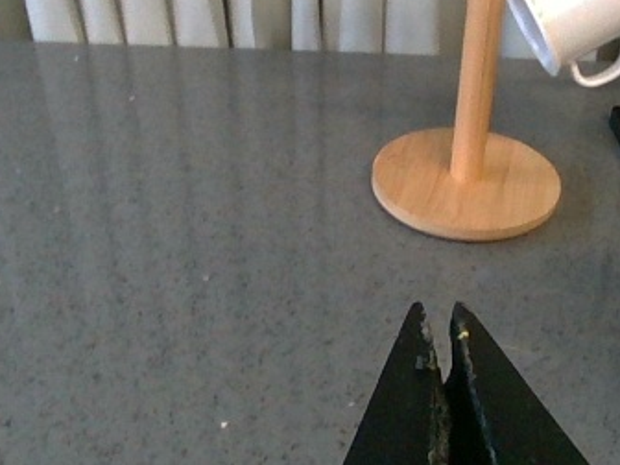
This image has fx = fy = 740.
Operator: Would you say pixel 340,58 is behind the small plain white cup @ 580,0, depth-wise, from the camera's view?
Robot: yes
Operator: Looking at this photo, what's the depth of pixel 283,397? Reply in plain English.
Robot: 360 mm.
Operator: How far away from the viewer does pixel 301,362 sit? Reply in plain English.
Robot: 378 mm.
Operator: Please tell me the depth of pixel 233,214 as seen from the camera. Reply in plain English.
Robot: About 483 mm.
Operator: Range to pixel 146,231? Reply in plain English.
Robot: It's about 469 mm away.
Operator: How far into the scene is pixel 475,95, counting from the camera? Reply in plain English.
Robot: About 449 mm.
